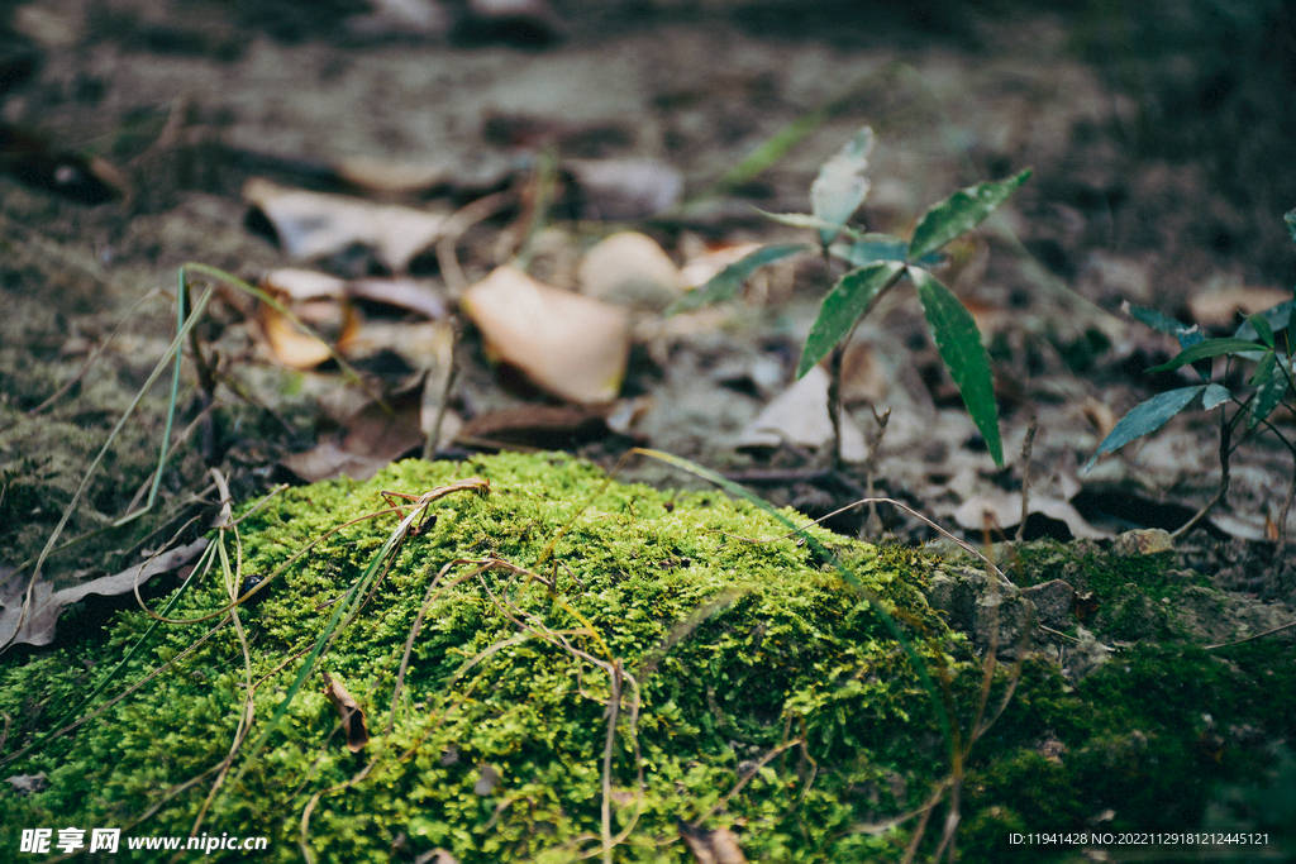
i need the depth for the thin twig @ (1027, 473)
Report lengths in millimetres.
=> 194 millimetres.
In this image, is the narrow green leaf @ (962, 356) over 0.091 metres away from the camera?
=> yes
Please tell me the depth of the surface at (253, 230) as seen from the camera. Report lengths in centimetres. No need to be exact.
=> 33 centimetres, roughly.
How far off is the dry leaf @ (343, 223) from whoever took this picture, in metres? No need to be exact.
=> I'd say 0.32 metres.
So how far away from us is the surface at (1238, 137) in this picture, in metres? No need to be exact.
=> Approximately 0.39 metres.
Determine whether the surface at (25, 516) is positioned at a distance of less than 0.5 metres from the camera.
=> yes
